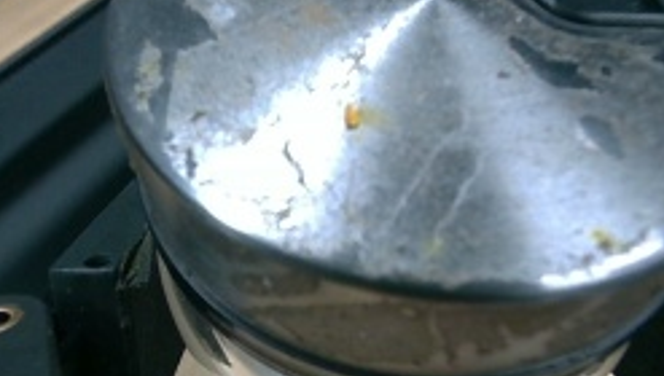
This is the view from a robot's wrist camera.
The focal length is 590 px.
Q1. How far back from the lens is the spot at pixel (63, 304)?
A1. 3.0 in

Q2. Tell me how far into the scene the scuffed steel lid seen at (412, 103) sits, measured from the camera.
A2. 2.3 in

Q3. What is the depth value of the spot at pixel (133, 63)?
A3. 2.4 in

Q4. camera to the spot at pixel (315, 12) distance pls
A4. 2.5 in

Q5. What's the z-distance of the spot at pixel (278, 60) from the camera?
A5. 2.4 in

